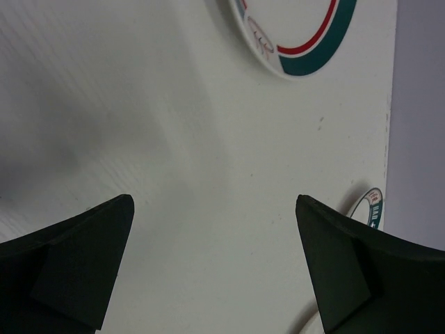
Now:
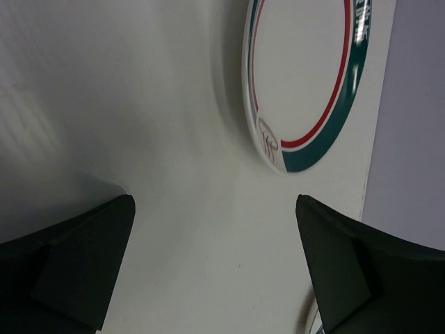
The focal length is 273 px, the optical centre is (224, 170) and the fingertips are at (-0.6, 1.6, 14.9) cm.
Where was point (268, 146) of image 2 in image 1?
[262, 46]
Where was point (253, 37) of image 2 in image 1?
out of view
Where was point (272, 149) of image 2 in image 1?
[266, 51]
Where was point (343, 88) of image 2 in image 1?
out of view
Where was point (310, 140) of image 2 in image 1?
[311, 48]
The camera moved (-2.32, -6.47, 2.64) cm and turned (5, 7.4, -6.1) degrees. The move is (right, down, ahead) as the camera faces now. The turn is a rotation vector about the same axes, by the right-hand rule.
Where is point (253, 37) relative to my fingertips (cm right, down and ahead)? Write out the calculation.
In image 1: out of view, so can't triangulate
Depth by eye ≈ 17.6 cm
Right of the camera = (x - centre x) * depth / focal length = (253 - 224) * 17.6 / 273 = 1.9 cm
Down from the camera = (y - centre y) * depth / focal length = (37 - 170) * 17.6 / 273 = -8.6 cm
From the fingertips = (right, down, depth) - fingertips = (1.9, -8.6, 17.6) - (-0.6, 1.6, 14.9) = (2.5, -10.2, 2.7) cm
Would closing now pinch that exact spot? no
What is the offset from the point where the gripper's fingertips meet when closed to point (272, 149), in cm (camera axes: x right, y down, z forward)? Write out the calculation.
In image 1: (266, 51)
Lens distortion: small
With the camera's turn undone = (266, 51) rotated by (-5, -7.4, 6.1) degrees = (240, 83)
Shift in y = 83 - 149 = -66 px
Pixels from centre = 83 - 170 = -87 px
Depth = (focal length * move down - pixels from centre * move ahead) / shift = (273 * (-6.47) - (-87) * 2.64) / (-66) = (-1766.31 - (-229.68)) / (-66) = -1536.63 / (-66) = 23.3 cm
Right of the camera = (x - centre x) * depth / focal length = (272 - 224) * 23.3 / 273 = 4.1 cm
Down from the camera = (y - centre y) * depth / focal length = (149 - 170) * 23.3 / 273 = -1.8 cm
From the fingertips = (right, down, depth) - fingertips = (4.1, -1.8, 23.3) - (-0.6, 1.6, 14.9) = (4.7, -3.4, 8.4) cm
Would closing now pinch that exact spot? no
